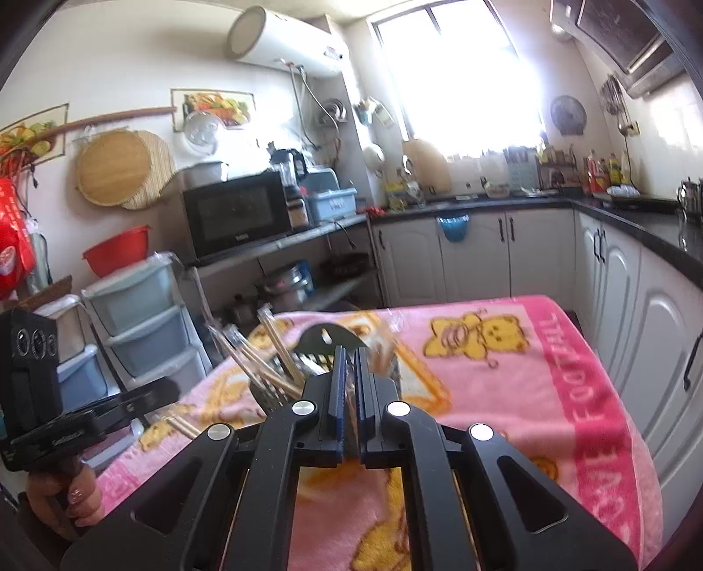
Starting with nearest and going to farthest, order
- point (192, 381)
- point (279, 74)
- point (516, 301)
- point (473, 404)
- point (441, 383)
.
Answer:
point (473, 404), point (441, 383), point (516, 301), point (192, 381), point (279, 74)

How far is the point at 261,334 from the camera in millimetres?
740

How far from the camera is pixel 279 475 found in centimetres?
5.3

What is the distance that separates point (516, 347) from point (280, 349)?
400 millimetres

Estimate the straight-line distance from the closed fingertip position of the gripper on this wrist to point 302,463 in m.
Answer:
0.06

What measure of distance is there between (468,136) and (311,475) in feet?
7.28

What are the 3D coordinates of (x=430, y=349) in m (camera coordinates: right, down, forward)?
(0.156, 0.116, 0.491)

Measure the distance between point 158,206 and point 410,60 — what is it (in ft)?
7.37

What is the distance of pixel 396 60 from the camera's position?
1727mm

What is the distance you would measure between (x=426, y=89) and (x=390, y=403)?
2.43m

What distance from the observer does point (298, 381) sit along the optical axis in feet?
0.93

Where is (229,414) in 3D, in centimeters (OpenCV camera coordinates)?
(-21.4, 22.4, 41.1)

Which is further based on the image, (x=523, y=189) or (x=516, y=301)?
(x=523, y=189)

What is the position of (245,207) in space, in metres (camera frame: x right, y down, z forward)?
(-0.381, -0.298, 0.913)

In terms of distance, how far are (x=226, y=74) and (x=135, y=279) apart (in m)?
1.40

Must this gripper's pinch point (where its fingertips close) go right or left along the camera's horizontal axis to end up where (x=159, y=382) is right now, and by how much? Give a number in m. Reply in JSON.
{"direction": "left", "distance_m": 0.133}

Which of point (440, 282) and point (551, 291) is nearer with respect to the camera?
point (551, 291)

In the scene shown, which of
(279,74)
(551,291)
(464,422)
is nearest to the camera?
(464,422)

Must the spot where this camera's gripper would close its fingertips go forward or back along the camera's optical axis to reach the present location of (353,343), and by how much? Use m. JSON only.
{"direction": "forward", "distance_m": 0.181}

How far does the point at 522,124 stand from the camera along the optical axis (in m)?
1.41

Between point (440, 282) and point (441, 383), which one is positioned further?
point (440, 282)

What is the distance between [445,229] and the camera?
1.40 meters

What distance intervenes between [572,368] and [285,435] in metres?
0.45

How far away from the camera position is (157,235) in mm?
972

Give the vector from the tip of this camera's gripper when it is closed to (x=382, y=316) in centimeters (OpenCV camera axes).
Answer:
(8.4, 3.4, 55.4)

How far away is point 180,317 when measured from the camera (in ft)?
2.63

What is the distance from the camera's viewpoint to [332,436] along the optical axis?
73 millimetres
